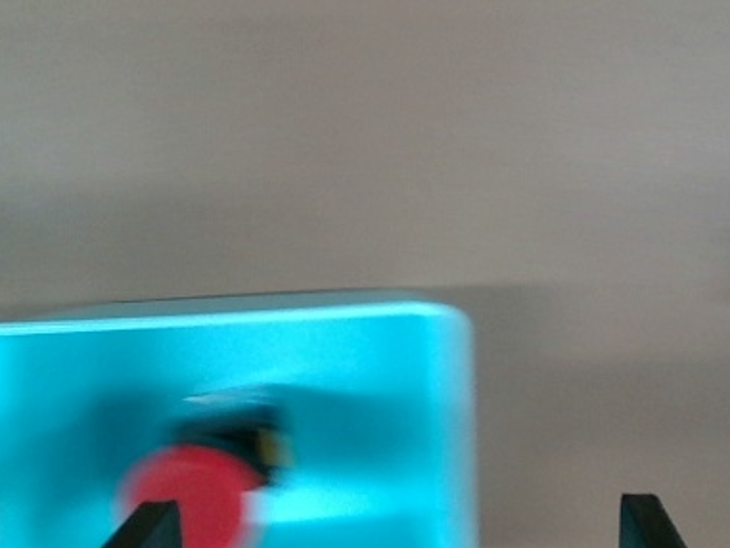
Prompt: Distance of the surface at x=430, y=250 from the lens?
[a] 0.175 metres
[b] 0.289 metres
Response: [b]

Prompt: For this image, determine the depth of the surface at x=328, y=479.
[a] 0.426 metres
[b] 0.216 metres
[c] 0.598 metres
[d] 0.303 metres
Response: [d]

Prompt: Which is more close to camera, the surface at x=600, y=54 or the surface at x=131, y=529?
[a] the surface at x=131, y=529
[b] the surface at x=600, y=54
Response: [a]

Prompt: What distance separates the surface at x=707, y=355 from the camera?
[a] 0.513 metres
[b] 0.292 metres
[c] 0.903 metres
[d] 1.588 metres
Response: [b]

